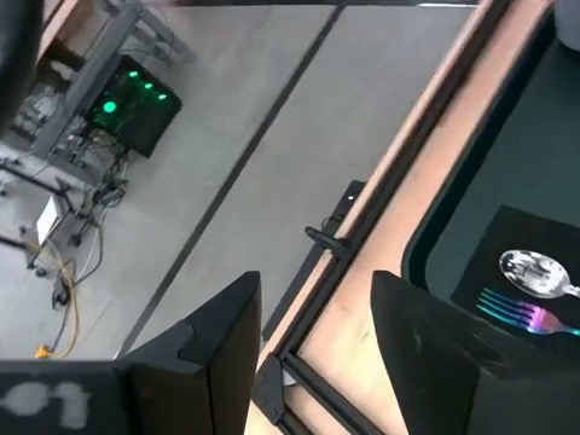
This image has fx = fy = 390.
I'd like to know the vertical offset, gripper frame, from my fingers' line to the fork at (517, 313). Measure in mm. Down: 156 mm
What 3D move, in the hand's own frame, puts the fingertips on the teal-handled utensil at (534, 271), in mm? Right: 235 mm, down: 120 mm and forward: 244 mm
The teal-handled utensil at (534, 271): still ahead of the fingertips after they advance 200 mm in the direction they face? Yes
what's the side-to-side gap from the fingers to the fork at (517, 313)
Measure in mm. Right: 215 mm
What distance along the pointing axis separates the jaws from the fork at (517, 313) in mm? Roughly 225 mm
